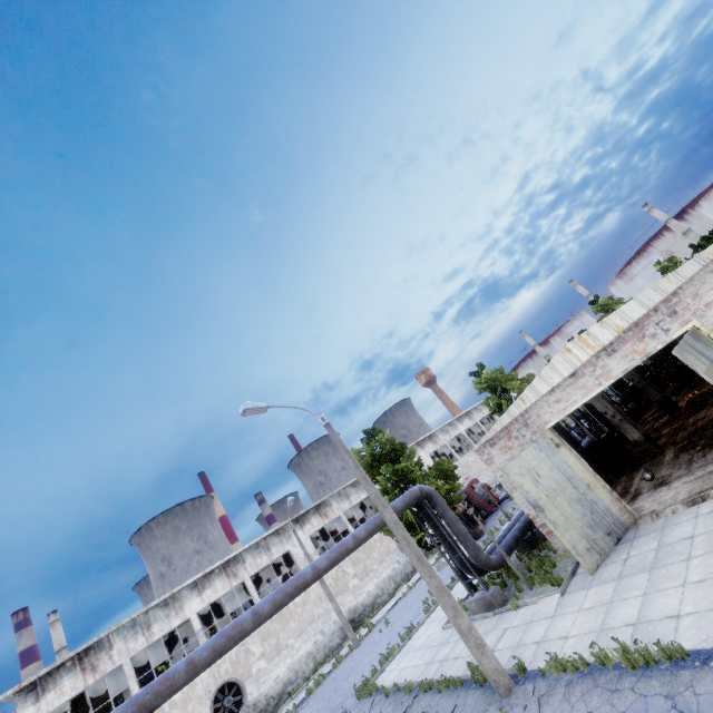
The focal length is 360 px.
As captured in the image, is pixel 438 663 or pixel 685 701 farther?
pixel 438 663

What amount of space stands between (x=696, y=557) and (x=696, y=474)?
4.78m

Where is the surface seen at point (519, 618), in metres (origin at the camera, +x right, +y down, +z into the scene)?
(5.49, 8.82, 11.98)

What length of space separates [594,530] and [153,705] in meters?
13.3

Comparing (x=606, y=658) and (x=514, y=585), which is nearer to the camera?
(x=606, y=658)

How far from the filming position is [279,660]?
2516 centimetres

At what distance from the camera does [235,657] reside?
79.8 feet

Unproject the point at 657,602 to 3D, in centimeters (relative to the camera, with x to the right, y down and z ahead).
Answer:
(693, 565, 820)

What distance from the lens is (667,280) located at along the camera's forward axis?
9977 mm

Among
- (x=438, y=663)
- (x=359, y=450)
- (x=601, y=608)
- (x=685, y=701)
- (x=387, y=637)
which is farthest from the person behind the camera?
(x=387, y=637)

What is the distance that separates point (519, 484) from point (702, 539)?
4.49m

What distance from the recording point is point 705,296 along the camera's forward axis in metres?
9.68

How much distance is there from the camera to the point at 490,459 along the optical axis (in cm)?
1565

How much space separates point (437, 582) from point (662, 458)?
12276 mm

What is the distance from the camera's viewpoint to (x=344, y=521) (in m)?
33.7

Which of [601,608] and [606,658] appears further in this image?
[601,608]

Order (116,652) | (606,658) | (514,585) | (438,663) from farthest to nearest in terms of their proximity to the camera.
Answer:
(116,652) → (514,585) → (438,663) → (606,658)

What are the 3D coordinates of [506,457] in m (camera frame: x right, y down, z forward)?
(6.34, 4.26, 15.08)

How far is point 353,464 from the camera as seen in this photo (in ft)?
38.2

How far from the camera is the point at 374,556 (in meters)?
32.6

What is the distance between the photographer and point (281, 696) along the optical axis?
24.0m

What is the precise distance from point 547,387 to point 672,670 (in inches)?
317

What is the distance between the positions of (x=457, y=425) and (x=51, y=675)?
142ft
